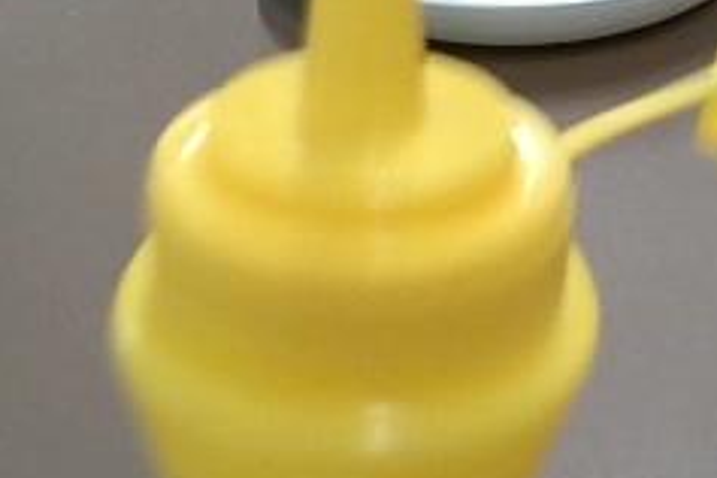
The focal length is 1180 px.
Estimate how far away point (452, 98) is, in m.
0.100
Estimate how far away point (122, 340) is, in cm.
10.0
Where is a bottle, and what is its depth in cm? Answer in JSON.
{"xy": [358, 304], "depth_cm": 9.3}
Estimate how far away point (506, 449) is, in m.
0.102
